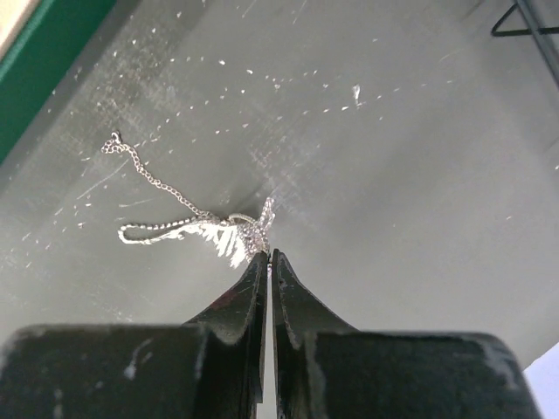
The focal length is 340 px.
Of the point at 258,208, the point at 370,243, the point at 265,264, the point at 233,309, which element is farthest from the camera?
the point at 370,243

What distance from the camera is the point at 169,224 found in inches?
8.54

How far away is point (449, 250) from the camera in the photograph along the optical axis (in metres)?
0.264

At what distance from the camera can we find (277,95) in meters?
0.199

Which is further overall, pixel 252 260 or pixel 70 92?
pixel 70 92

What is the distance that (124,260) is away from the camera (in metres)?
0.221

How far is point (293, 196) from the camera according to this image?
22.4cm

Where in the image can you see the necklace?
(201,223)

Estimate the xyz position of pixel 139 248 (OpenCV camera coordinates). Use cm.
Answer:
(-9.0, 2.3, 21.9)

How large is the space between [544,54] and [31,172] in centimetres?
31.8

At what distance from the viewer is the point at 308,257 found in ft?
0.801

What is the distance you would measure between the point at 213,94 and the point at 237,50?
0.089 feet

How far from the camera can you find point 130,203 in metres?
0.208

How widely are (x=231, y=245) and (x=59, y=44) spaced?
0.463 ft

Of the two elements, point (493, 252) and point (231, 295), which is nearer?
point (231, 295)

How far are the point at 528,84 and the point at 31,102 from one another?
29.2cm

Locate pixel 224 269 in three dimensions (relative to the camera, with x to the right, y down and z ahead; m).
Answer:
(-0.038, 0.039, 0.236)

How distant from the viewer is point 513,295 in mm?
296
